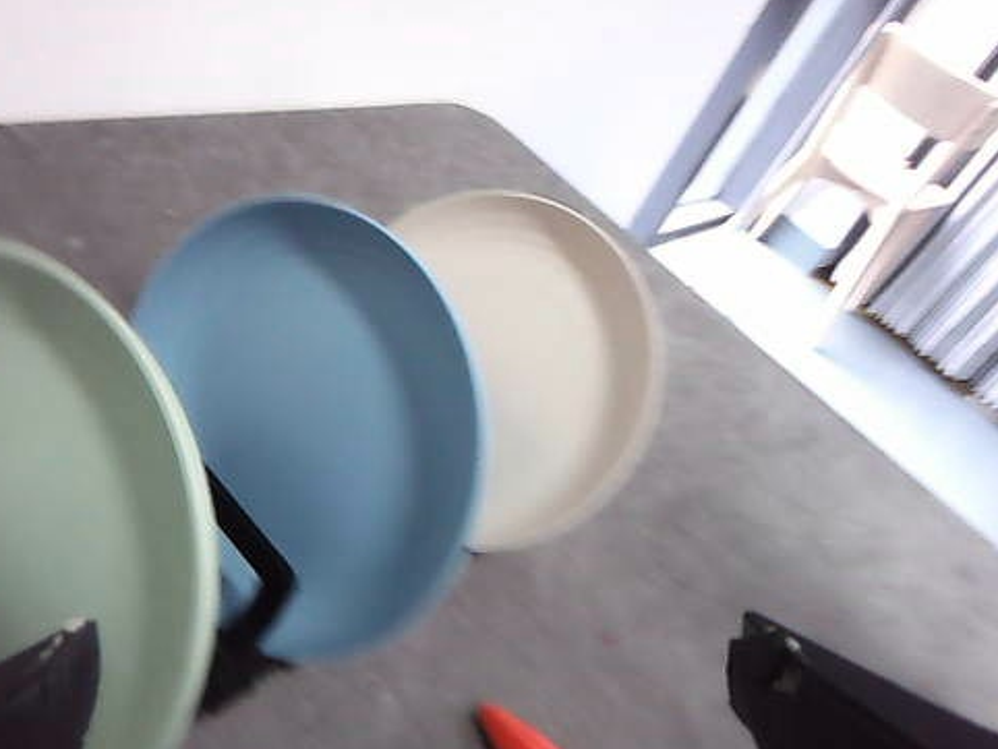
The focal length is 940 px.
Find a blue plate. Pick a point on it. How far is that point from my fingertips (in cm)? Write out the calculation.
Where the fingertips would meet: pixel (418, 648), depth ≈ 13.3 cm
Blue plate: pixel (309, 344), depth ≈ 45.2 cm
Ahead = object depth − fingertip depth = 45.2 − 13.3 = 31.9 cm
Right of the fingertips ≈ -5.3 cm
Down from the fingertips ≈ -8.2 cm
Distance = √(ahead² + right² + down²) = √(31.9² + (-5.3)² + (-8.2)²) = 33.4 cm
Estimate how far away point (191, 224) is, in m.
0.677
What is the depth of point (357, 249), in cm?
42.4
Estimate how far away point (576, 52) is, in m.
1.136
